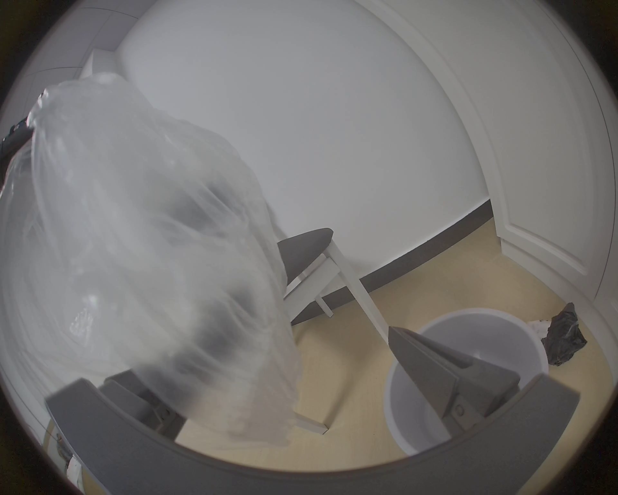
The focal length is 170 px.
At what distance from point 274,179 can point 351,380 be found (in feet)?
2.506

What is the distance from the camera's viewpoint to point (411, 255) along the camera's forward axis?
64.9 centimetres

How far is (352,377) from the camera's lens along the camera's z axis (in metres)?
0.440

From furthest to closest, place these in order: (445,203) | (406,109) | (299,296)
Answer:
(445,203) > (406,109) > (299,296)

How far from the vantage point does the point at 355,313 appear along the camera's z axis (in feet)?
2.281

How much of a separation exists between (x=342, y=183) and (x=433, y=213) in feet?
1.313

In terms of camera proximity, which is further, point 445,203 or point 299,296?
point 445,203

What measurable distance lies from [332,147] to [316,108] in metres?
0.162

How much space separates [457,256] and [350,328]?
0.545 metres

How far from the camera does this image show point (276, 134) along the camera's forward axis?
543 mm

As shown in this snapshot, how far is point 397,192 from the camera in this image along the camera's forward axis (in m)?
0.567

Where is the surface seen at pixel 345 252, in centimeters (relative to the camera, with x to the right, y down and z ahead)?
(16.0, 1.3, 68.6)

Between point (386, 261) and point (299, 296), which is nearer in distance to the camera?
point (299, 296)

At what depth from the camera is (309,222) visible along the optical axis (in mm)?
662

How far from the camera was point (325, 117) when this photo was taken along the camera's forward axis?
499mm

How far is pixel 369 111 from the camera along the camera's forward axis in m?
0.466

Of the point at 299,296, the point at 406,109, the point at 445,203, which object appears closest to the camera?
the point at 299,296

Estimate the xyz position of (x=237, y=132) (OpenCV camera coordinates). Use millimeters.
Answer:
(-283, -468, 550)

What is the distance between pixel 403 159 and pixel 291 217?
1.617 ft

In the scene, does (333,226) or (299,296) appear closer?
(299,296)

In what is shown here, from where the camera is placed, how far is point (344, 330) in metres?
0.646

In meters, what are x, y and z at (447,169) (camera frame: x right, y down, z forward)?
(0.558, -0.316, 0.493)

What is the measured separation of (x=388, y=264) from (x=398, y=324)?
0.873 feet
